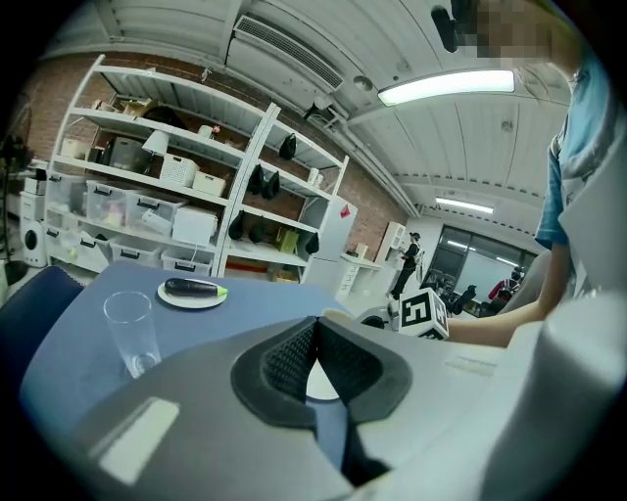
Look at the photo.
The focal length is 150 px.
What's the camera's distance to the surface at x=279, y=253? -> 170 cm
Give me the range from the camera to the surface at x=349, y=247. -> 309 cm
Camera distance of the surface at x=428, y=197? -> 320 cm
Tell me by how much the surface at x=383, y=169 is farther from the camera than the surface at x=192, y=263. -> 137 cm
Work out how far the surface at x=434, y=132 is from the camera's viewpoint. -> 136 cm
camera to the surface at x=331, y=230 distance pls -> 184 cm
